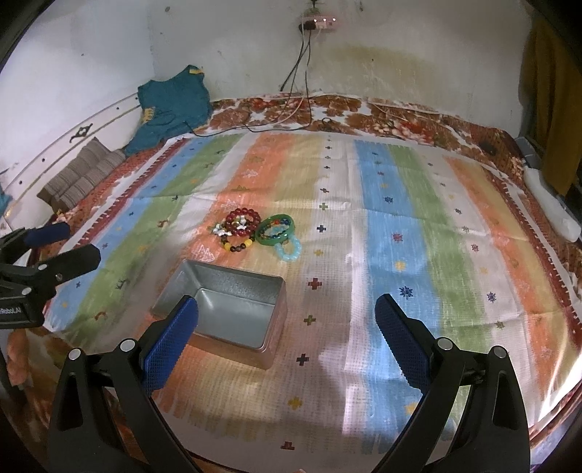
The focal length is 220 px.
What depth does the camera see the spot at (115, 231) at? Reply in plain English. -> It's roughly 41.1 centimetres from the lens.
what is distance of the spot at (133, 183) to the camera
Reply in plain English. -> Depth: 56.6 centimetres.
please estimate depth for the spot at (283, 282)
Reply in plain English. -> 24.2 centimetres, roughly.
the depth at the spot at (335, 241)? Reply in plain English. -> Roughly 37.1 centimetres.
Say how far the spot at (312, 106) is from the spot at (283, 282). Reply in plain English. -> Roughly 88.4 centimetres.
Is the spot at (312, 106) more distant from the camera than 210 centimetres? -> No.
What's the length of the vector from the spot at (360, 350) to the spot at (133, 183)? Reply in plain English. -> Around 73.6 centimetres, point to point.
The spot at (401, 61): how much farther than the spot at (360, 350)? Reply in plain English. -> Roughly 44.4 centimetres farther from the camera.
